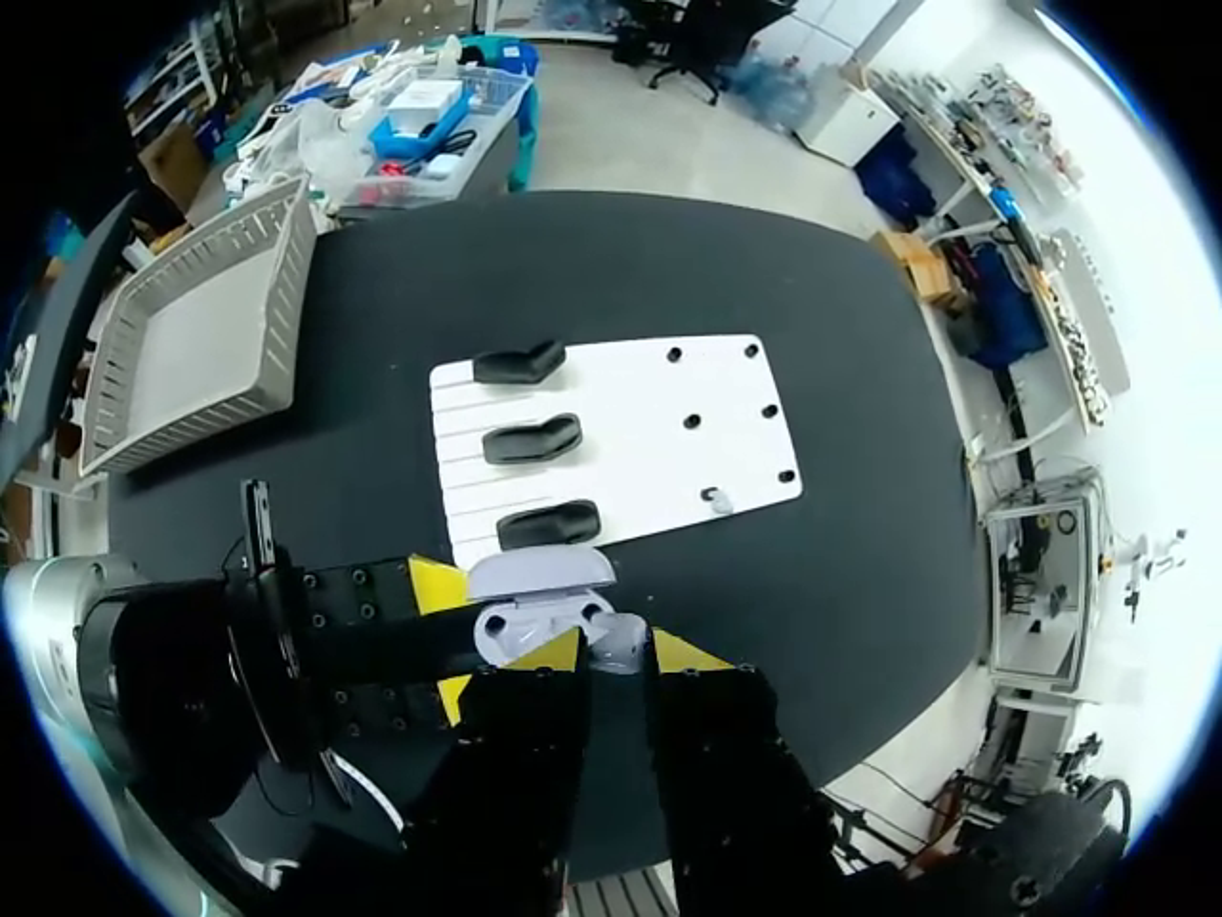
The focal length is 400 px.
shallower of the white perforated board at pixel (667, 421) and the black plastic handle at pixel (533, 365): The black plastic handle.
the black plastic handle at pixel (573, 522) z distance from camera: 10.4in.
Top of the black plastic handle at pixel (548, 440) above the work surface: 1.8in.
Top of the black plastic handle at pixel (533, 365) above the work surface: 1.7in.
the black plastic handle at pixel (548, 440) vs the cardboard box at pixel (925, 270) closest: The black plastic handle.
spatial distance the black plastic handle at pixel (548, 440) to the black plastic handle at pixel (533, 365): 2.3in.
